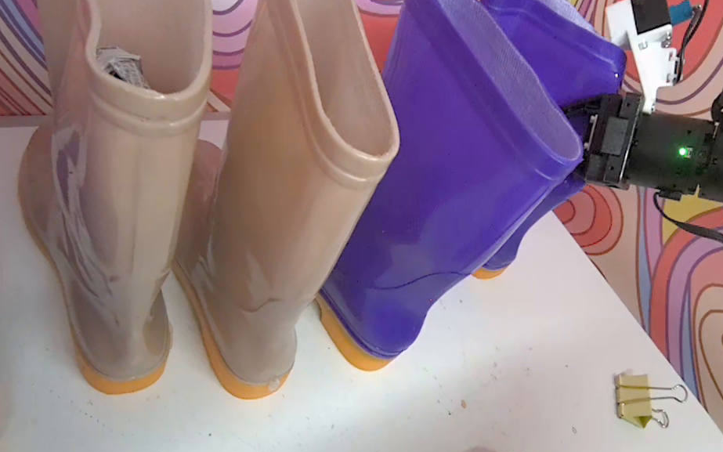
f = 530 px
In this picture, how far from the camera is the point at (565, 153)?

I'd say 27.1 cm.

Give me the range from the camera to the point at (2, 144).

Roughly 49.7 cm from the viewpoint.

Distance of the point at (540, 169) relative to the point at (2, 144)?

Just about 46.4 cm.

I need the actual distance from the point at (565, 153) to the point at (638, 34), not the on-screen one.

Close to 21.5 cm.

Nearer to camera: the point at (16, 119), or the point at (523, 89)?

The point at (523, 89) is nearer the lens.

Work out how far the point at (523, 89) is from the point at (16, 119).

They're about 47.5 cm apart.

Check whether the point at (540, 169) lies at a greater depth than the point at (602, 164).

No

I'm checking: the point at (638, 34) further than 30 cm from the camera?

Yes

